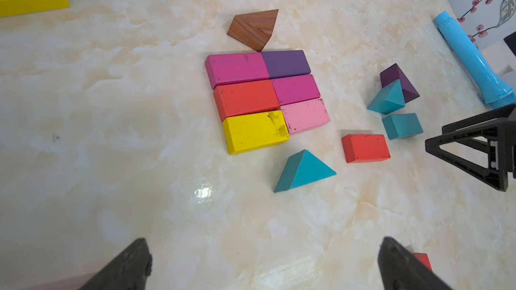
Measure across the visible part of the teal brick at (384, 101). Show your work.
Physical size ≈ 4.8 cm
Opposite edges: (370, 110), (402, 91)
Size in the image = sqrt((402 - 370)^2 + (110 - 91)^2) = 37 px
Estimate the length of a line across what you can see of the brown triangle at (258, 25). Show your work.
Physical size ≈ 4.0 cm
Opposite edges: (236, 15), (272, 32)
Size in the image = sqrt((272 - 236)^2 + (32 - 15)^2) = 40 px
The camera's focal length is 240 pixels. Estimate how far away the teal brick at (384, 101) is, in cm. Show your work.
Depth = focal length * physical size / size in the image = 240 * 4.8 / 37 = 31.1 cm
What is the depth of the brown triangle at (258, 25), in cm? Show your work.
Depth = focal length * physical size / size in the image = 240 * 4.0 / 40 = 24.0 cm
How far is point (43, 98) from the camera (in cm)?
16.7
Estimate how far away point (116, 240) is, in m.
0.16
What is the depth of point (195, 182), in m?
0.19
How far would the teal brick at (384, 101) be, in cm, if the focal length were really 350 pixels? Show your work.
Depth = focal length * physical size / size in the image = 350 * 4.8 / 37 = 45.4 cm
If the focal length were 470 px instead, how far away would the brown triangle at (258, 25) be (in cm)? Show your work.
Depth = focal length * physical size / size in the image = 470 * 4.0 / 40 = 47.0 cm
